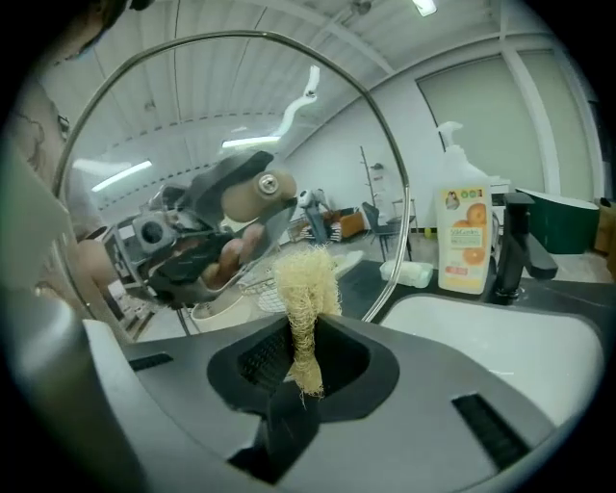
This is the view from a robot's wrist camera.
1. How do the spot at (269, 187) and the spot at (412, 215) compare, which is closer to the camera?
the spot at (269, 187)
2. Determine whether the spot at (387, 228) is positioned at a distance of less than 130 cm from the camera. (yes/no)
no
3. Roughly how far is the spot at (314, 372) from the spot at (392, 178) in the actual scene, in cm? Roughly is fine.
approx. 291 cm
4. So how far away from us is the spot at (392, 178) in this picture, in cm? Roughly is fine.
approx. 225 cm
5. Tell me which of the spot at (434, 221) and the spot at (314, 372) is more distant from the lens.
the spot at (434, 221)
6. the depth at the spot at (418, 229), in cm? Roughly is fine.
approx. 204 cm
